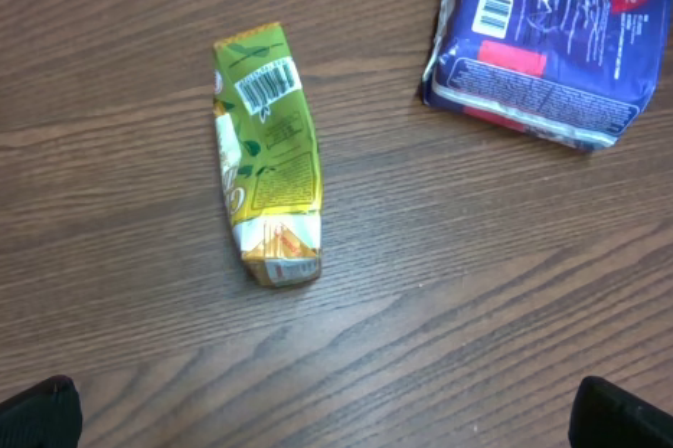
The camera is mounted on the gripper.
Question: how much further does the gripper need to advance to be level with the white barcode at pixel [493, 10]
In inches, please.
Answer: ~9.4 inches.

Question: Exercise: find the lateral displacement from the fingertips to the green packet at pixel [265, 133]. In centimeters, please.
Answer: Left: 2.6 centimeters.

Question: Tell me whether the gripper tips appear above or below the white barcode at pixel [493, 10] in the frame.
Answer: Below.

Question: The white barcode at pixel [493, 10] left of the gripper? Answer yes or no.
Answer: No.

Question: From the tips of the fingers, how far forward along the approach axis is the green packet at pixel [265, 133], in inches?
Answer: ~6.6 inches.

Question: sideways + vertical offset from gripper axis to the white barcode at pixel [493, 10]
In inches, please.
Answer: Right: 4.2 inches, up: 2.8 inches.

